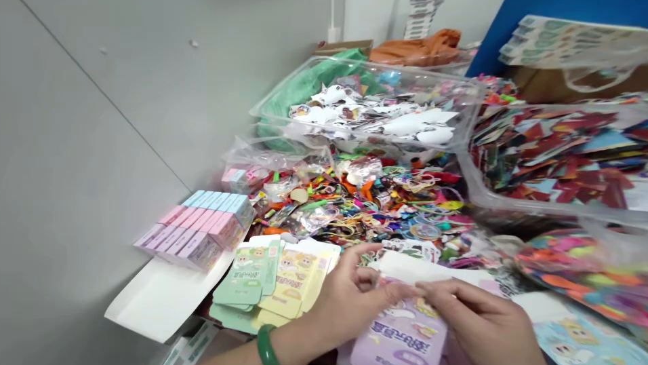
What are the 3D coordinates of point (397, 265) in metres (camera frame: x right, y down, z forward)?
(0.076, 0.123, 0.255)

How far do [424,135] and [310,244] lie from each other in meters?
0.371

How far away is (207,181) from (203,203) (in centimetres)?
11.7

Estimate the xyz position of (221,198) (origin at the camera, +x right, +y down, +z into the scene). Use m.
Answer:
(-0.227, 0.048, 0.430)

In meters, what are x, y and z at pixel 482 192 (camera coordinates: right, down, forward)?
(0.236, 0.023, 0.398)

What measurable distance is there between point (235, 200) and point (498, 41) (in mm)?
1241

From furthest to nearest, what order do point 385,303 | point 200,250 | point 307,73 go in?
point 307,73 > point 200,250 > point 385,303

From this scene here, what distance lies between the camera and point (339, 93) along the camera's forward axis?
0.629 meters

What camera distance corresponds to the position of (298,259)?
0.349 meters

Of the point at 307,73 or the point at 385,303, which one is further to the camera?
the point at 307,73

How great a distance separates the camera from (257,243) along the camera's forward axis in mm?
379

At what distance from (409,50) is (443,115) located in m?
1.222

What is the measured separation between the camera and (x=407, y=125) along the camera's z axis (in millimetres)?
524

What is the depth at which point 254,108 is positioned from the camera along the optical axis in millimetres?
514

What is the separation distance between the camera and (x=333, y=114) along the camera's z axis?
1.973ft

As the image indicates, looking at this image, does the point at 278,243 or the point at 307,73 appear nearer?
the point at 278,243

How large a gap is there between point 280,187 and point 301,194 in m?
0.124

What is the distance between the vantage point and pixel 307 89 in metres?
0.640

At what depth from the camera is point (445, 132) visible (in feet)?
1.635

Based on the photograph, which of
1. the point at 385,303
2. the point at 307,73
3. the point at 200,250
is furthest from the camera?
the point at 307,73

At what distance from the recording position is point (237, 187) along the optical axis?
1.635 feet

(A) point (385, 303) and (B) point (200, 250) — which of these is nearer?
(A) point (385, 303)

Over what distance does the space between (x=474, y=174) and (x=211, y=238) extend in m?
0.482
